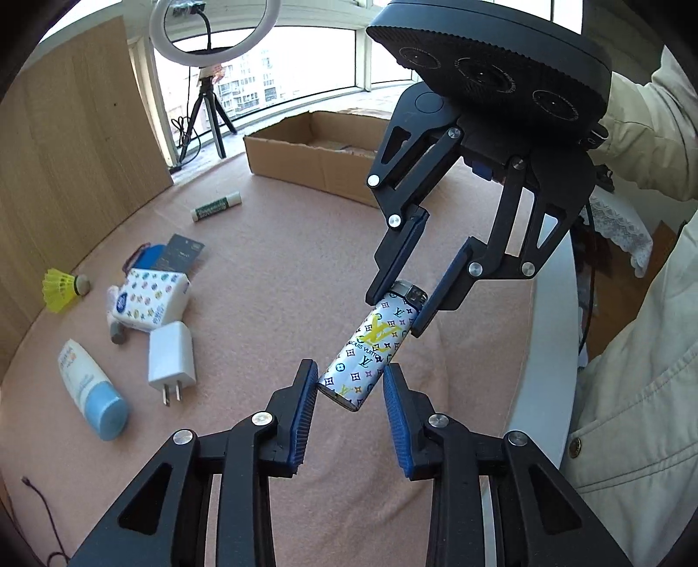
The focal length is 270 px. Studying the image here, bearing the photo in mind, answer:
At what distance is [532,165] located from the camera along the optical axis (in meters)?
0.099

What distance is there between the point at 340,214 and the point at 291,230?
0.058m

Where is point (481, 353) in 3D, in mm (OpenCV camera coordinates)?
(100, 43, 185)

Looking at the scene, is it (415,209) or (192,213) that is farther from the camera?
(192,213)

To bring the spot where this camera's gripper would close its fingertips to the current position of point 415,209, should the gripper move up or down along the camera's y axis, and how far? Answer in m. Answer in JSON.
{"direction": "up", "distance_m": 0.085}

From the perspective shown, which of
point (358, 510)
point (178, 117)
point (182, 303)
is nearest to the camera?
point (358, 510)

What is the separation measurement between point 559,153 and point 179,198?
46.2 cm

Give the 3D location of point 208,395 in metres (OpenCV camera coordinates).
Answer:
(-0.103, 0.071, 0.166)

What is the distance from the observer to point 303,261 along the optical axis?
246mm

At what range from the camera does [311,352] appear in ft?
0.621

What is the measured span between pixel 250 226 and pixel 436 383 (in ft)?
0.815

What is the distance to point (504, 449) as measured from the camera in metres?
0.061

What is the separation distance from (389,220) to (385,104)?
0.843 m

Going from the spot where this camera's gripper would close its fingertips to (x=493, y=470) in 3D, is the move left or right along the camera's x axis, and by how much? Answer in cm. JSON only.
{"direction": "right", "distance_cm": 4.4}

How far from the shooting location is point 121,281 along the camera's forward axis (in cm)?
23.2

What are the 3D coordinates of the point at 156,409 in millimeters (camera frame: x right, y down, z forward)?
(-150, 86, 154)

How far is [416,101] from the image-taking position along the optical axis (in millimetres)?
120

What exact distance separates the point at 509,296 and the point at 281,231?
24.0 cm

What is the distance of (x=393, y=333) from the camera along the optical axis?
135mm

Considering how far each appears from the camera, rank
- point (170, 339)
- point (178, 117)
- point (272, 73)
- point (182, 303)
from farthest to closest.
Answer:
point (272, 73) > point (178, 117) > point (182, 303) > point (170, 339)

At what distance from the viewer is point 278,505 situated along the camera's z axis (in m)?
0.122

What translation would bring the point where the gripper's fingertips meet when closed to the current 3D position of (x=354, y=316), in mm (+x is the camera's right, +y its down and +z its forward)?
(3, -20, 78)

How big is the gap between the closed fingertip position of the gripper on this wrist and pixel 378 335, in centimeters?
2.1

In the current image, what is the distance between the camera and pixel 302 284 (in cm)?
22.9

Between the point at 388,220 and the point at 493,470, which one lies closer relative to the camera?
the point at 493,470

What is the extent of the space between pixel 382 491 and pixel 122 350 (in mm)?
249

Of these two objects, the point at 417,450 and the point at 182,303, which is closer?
the point at 417,450
